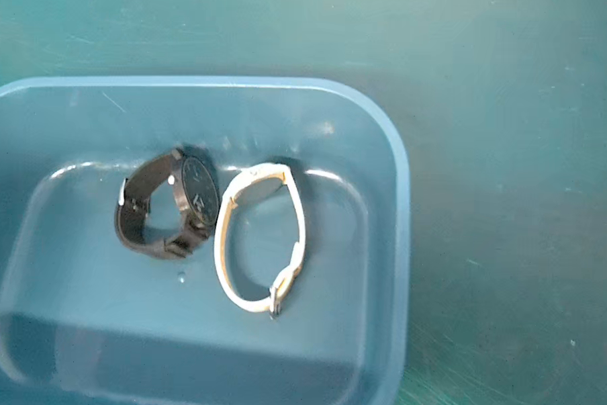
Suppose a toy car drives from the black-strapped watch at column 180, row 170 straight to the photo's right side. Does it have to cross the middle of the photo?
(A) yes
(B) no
(A)

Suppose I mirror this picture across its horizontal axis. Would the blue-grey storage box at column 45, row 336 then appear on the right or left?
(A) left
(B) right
(A)

